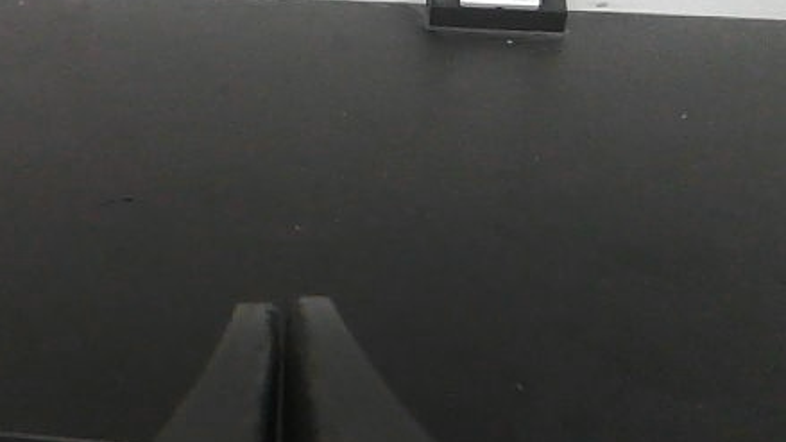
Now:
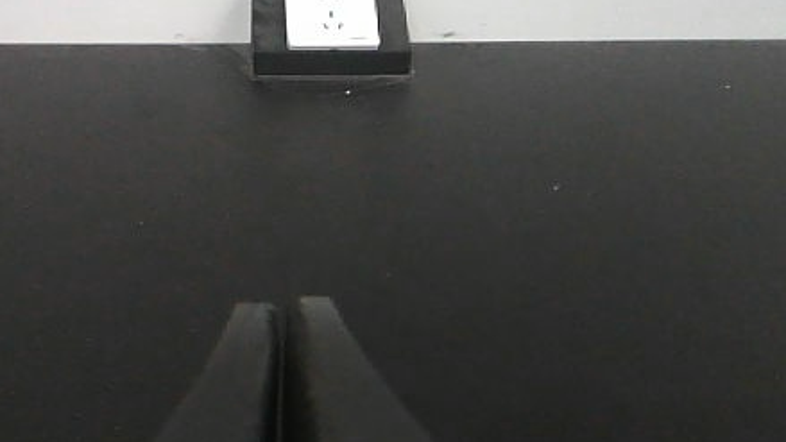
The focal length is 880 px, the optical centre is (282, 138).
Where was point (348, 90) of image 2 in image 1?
[509, 41]
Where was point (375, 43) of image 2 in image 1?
[535, 4]
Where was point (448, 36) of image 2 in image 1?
[601, 6]
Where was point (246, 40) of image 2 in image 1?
[423, 0]
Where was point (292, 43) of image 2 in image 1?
[464, 1]
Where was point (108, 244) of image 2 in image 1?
[319, 124]
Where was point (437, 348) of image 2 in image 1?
[569, 204]
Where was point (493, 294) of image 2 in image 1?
[617, 177]
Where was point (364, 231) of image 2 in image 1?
[516, 132]
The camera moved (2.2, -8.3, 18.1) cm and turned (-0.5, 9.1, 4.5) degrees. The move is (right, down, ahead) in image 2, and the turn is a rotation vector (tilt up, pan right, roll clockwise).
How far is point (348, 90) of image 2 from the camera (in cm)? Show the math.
In image 1: (509, 41)
Lens distortion: small
With the camera's turn undone = (509, 41) rotated by (0.5, -9.1, -4.5) degrees = (357, 24)
Shift in y = 24 − 90 = -66 px
Pixels from centre = 24 − 138 = -114 px
Depth = (focal length × move down − pixels from centre × move ahead) ÷ shift = (880 × (-8.3) − (-114) × 18.1) ÷ (-66) = (-7304 − (-2063.4)) ÷ (-66) = -5240.6 ÷ (-66) = 79.4 cm
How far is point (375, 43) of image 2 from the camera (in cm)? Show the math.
In image 1: (535, 4)
Lens distortion: small
With the camera's turn undone = (535, 4) rotated by (0.5, -9.1, -4.5) degrees = (378, -13)
Shift in y = -13 − 43 = -56 px
Pixels from centre = -13 − 138 = -151 px
Depth = (focal length × move down − pixels from centre × move ahead) ÷ shift = (880 × (-8.3) − (-151) × 18.1) ÷ (-56) = (-7304 − (-2733.1)) ÷ (-56) = -4570.9 ÷ (-56) = 81.6 cm
